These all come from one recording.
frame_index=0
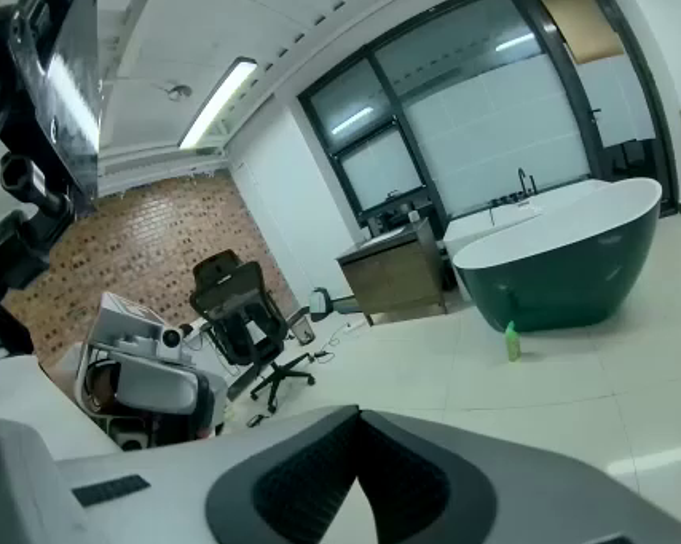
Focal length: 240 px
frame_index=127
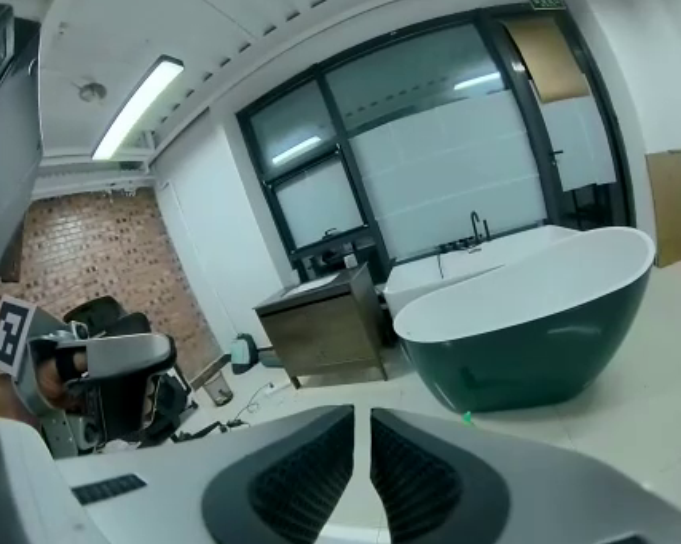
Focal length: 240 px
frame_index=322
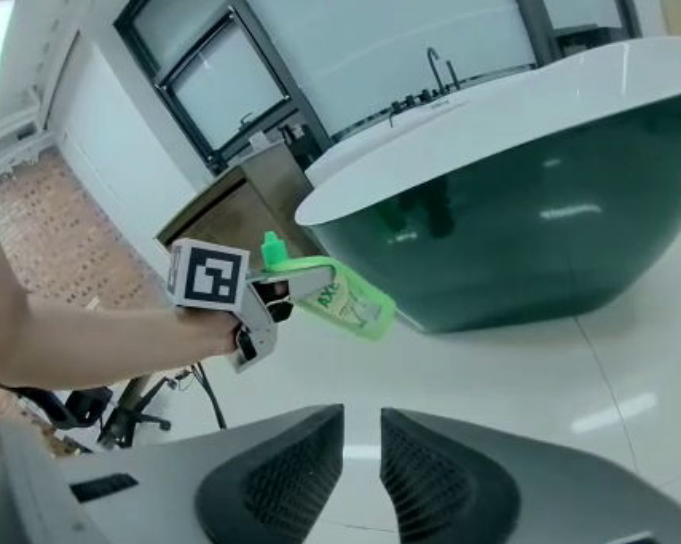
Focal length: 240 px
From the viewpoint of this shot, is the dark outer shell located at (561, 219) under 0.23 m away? no
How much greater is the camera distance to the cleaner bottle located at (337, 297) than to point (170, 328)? Around 0.11 m deeper.
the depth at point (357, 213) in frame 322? About 0.44 m from the camera.
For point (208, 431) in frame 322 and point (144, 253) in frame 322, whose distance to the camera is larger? Farther: point (144, 253) in frame 322
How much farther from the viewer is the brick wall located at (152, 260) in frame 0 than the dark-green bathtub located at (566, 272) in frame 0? by 1.36 m
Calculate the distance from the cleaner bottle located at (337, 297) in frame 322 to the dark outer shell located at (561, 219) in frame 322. Around 0.42 m.
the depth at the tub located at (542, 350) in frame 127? Approximately 0.67 m.
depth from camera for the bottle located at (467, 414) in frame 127 It's 0.76 m away.
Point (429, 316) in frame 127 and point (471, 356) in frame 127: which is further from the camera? Point (429, 316) in frame 127, it's more distant.
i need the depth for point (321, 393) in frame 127 The depth is 1.62 m.
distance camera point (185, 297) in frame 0 That's 2.40 m.
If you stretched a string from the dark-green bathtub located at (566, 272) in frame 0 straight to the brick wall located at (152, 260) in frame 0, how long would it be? Just about 3.32 m.
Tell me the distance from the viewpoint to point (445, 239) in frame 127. 2.03 m, roughly.
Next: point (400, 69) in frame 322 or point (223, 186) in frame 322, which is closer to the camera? Closer: point (223, 186) in frame 322
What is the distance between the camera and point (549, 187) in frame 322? I'd estimate 0.30 m.
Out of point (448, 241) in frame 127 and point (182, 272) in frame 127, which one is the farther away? Point (182, 272) in frame 127.
